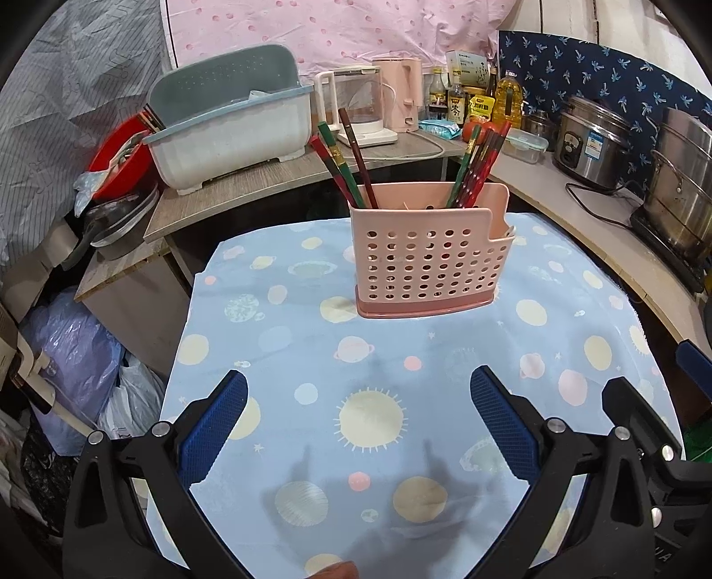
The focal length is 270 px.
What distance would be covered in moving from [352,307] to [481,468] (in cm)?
24.0

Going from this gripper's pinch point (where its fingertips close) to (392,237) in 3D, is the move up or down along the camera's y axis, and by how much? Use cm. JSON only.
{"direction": "up", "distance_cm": 8.4}

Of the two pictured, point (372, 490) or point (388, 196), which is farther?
point (388, 196)

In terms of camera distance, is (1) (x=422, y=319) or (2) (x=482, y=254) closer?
(2) (x=482, y=254)

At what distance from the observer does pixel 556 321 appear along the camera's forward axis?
0.300 metres

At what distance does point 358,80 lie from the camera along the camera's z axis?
27.56 inches

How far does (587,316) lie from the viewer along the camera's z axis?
0.976 feet

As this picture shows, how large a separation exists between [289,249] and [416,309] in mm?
235

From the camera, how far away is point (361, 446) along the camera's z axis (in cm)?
22.5

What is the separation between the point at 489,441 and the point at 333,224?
414 millimetres

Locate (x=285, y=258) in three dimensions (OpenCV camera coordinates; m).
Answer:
(-0.112, -0.050, 0.425)

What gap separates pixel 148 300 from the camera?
57.1cm

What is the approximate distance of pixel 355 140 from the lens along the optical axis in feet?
0.814

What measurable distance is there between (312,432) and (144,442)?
8.10 inches

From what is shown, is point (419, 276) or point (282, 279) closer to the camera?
point (419, 276)

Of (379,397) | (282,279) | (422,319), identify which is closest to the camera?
(379,397)

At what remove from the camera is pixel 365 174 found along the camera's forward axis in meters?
0.265

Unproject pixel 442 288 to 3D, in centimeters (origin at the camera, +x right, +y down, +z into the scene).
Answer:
(9.9, -0.1, 30.4)

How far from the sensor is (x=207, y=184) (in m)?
0.560

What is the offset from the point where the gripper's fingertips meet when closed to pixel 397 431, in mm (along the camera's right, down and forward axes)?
(39, 100, 102)

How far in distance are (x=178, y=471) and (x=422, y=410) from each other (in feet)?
0.770

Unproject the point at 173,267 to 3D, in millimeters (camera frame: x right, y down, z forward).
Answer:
(-447, -53, 559)

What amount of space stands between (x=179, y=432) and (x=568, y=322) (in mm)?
421

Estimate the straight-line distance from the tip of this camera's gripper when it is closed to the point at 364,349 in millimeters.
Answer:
173

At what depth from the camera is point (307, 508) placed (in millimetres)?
181

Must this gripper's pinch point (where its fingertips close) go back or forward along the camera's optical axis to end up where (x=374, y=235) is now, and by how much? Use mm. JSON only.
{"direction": "forward", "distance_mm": 126}

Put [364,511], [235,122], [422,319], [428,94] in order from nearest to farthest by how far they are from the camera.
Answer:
[364,511]
[422,319]
[235,122]
[428,94]
